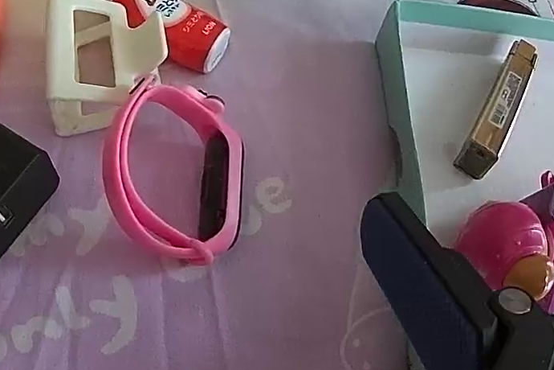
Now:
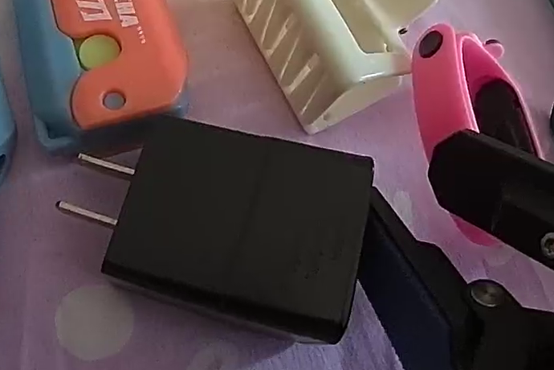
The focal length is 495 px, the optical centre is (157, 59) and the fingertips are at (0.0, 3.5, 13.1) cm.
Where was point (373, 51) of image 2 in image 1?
[95, 84]
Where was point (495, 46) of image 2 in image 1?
[214, 102]
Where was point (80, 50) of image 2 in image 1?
out of view
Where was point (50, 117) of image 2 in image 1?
out of view
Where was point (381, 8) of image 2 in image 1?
[124, 58]
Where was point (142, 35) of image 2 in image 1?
out of view
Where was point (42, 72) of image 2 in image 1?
out of view
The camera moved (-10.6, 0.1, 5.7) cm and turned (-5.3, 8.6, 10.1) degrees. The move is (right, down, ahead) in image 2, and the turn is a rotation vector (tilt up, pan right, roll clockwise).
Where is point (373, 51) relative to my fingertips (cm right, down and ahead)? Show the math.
In image 1: (95, 84)
Lens distortion: large, but it mostly cancels out here
With the camera's turn undone = (95, 84) rotated by (5.3, -8.6, -10.1) degrees = (19, 56)
Disparity in x = 19 - 373 = -354 px
Pixels from centre = 19 - 157 = -138 px
Depth = (focal length * move right - pixels from centre * move ahead) / disparity = (495 * (-10.6) - (-138) * 5.7) / (-354) = (-5247 - (-786.6)) / (-354) = -4460.4 / (-354) = 12.6 cm
Right of the camera ~ 5.9 cm
Down from the camera ~ -0.2 cm
From the fingertips = (right, down, depth) - fingertips = (5.9, -0.2, 12.6) - (0.0, 3.5, 13.1) = (5.9, -3.7, -0.5) cm
Would the fingertips close on that exact spot? no
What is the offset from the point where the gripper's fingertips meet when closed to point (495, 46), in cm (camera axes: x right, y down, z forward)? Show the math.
In image 1: (214, 102)
Lens distortion: too large to triangulate
Estimated depth ~ 12.3 cm
Right of the camera ~ 10.1 cm
Down from the camera ~ -0.4 cm
From the fingertips = (right, down, depth) - fingertips = (10.1, -0.4, 12.3) - (0.0, 3.5, 13.1) = (10.1, -3.9, -0.8) cm
Would the fingertips close on that exact spot? no
